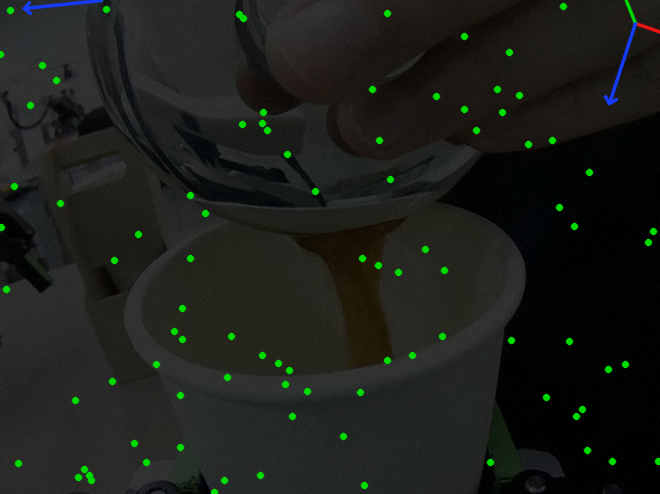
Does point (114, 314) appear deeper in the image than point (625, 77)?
yes
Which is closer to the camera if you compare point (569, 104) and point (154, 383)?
point (569, 104)
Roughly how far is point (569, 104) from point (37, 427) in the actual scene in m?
0.481 metres
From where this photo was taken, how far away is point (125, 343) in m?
0.438 metres
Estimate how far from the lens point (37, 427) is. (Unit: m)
0.394 metres
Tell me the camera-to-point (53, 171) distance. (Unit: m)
0.417 metres
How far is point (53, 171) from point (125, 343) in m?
0.175 metres
